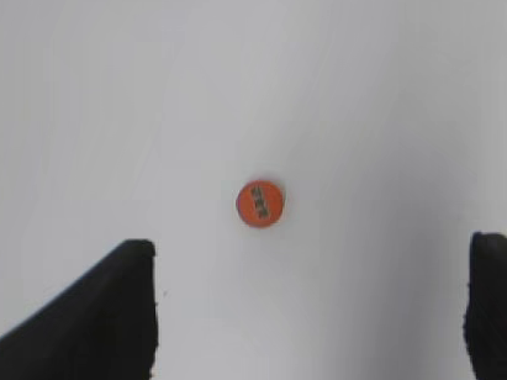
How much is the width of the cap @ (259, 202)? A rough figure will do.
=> 30 millimeters
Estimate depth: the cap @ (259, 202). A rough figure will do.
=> 374 millimeters
